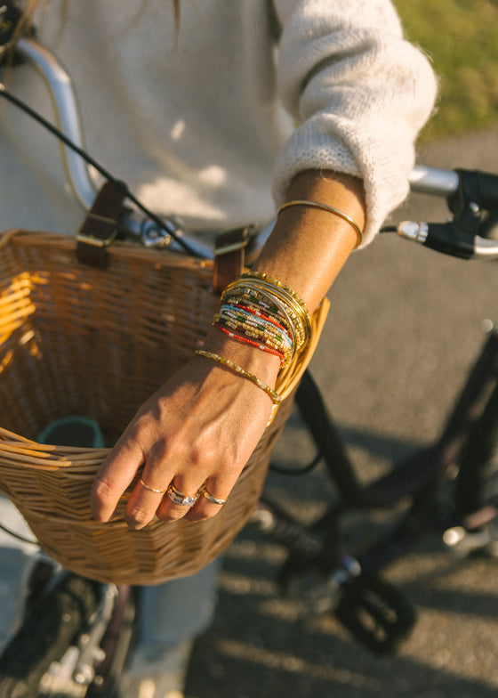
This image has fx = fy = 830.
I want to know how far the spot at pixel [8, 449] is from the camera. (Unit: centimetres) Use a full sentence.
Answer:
The spot at pixel [8, 449] appears at a camera distance of 52.6 centimetres.
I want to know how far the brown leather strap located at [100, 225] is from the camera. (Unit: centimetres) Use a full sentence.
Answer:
The brown leather strap located at [100, 225] appears at a camera distance of 70.3 centimetres.
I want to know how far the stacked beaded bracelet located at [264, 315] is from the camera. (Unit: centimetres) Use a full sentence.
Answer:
The stacked beaded bracelet located at [264, 315] appears at a camera distance of 57.6 centimetres.
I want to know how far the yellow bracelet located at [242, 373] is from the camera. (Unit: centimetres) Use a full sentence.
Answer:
The yellow bracelet located at [242, 373] appears at a camera distance of 55.9 centimetres.
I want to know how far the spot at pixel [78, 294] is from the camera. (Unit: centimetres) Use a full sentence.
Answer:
The spot at pixel [78, 294] appears at a camera distance of 74.9 centimetres.
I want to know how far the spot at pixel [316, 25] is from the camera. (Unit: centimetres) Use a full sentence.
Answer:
The spot at pixel [316, 25] appears at a camera distance of 66.9 centimetres.
